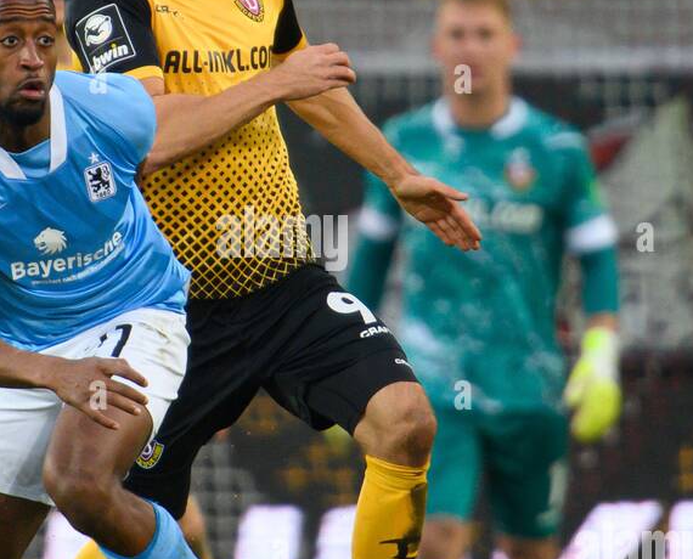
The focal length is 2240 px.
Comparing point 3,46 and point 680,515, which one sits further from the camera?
point 680,515

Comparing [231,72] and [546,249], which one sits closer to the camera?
[231,72]

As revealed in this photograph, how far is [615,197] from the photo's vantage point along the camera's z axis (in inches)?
389

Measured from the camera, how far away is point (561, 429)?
7912 millimetres

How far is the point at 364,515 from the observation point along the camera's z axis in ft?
18.5

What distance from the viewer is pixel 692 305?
9.85m

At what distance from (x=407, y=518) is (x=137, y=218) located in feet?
3.37

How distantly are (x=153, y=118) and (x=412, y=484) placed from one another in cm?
113

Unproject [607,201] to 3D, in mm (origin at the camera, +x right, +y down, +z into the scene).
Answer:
(1144, -344, 9868)

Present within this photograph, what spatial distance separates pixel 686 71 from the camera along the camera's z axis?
33.4 feet

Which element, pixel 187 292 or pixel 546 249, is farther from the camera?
pixel 546 249

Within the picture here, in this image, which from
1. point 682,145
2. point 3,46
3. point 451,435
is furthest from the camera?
point 682,145

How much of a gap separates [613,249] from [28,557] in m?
2.63

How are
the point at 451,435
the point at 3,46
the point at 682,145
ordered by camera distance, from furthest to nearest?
the point at 682,145 → the point at 451,435 → the point at 3,46

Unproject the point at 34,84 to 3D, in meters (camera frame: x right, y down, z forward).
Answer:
(-0.70, -0.44, 5.02)

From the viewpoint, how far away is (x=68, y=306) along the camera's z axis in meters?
5.30

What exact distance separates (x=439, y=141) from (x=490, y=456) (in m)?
1.14

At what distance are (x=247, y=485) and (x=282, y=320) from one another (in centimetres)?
341

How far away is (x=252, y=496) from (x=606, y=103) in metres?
2.42

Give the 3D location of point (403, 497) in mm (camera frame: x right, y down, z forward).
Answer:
(141, 545, 5593)

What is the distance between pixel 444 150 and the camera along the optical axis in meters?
7.99

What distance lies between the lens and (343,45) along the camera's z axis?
34.1ft

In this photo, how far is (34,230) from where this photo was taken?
5185 millimetres
